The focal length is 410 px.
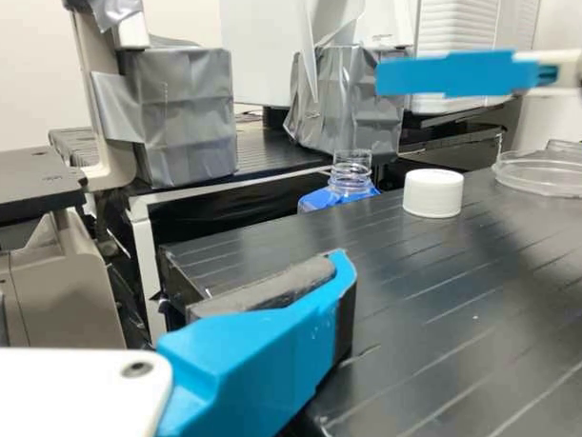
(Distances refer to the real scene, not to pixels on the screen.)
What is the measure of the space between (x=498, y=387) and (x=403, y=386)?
1.20 inches

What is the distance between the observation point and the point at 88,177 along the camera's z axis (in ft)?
1.12

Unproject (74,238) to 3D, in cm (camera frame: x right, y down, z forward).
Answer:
(-16.8, 1.6, 32.5)

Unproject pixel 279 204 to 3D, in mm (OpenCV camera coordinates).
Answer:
(-20, -25, 714)

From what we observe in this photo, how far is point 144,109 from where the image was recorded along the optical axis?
1.077 ft

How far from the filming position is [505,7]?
51.9cm

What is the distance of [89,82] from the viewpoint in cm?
33.0

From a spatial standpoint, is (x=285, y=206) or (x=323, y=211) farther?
(x=285, y=206)

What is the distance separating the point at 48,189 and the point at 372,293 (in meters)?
0.22

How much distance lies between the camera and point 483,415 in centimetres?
12.6

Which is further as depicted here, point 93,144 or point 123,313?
point 93,144

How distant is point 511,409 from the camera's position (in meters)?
0.13

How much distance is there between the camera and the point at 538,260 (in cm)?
22.4

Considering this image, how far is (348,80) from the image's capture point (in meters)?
0.42

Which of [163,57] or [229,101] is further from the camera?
[229,101]

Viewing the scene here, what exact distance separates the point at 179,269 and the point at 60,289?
0.16 m

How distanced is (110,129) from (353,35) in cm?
28.6

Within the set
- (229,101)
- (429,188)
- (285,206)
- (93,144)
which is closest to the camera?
(429,188)

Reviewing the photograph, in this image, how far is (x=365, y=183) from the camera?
0.35 metres

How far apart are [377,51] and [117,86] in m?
0.25

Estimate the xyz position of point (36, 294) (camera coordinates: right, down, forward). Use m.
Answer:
(-0.192, 0.058, 0.316)

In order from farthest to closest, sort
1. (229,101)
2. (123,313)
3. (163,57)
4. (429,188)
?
(123,313) → (229,101) → (163,57) → (429,188)

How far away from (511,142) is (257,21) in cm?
47.1
